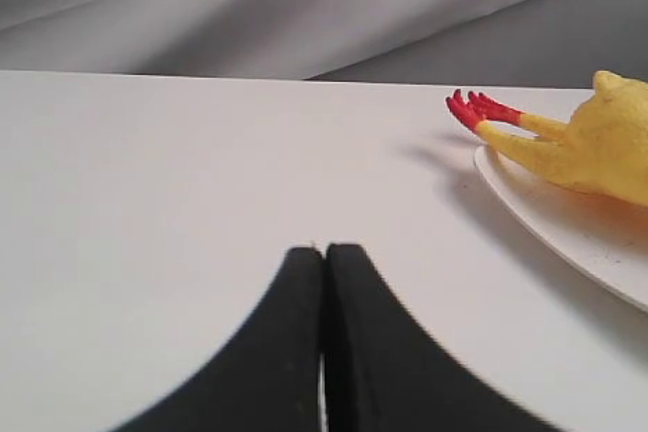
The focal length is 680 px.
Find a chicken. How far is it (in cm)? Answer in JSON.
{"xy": [637, 146], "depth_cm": 43.5}
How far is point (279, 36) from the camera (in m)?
0.865
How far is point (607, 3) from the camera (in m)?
0.850
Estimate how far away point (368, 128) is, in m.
0.594
